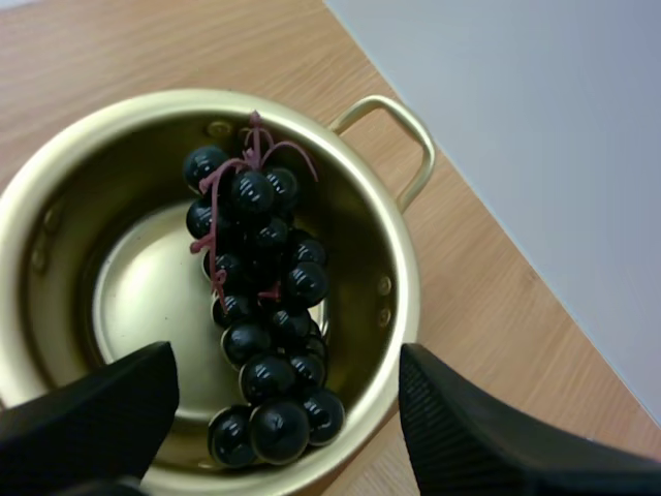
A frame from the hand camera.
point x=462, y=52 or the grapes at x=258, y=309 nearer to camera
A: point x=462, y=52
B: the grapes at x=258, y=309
B
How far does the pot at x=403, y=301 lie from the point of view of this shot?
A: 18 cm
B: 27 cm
A
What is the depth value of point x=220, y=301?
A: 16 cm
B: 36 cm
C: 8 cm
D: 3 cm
A
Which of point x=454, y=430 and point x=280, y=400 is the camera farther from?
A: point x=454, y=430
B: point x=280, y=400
B
